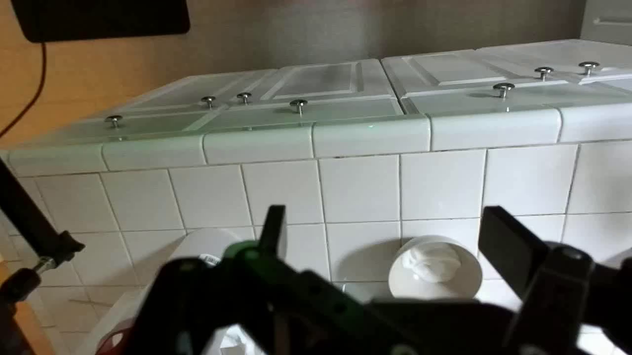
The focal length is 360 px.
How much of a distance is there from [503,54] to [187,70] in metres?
0.982

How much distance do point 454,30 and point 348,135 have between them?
86.2 centimetres

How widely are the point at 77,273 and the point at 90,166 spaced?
0.224 meters

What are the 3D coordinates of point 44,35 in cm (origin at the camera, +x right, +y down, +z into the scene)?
(-93.3, -49.1, 124.0)

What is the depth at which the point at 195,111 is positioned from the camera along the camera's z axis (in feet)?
2.211

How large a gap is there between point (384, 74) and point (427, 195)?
379 millimetres

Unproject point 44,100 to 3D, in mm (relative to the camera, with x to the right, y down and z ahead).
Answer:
(-1019, -292, 1354)

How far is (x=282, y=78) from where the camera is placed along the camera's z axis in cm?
90.8

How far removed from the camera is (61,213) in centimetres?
59.3

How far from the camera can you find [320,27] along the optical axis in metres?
1.166

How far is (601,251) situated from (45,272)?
0.911 meters

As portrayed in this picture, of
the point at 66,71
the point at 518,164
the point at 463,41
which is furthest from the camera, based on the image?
the point at 66,71

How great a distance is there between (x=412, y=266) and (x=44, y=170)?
1.919 feet

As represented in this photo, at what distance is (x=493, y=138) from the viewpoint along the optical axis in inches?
18.35

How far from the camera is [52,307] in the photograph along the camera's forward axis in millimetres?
687

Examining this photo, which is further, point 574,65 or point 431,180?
point 574,65

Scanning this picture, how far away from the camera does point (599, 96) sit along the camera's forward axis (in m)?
0.470

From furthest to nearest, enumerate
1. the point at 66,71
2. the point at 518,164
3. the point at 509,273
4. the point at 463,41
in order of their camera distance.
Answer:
the point at 66,71
the point at 463,41
the point at 518,164
the point at 509,273

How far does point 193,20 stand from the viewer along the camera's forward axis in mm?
1188

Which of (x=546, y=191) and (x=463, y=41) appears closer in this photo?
(x=546, y=191)

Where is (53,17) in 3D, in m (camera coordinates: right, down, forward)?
(-0.879, -0.541, 1.210)

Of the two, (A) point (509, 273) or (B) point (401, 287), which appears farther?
(B) point (401, 287)

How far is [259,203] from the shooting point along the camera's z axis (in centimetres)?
54.1
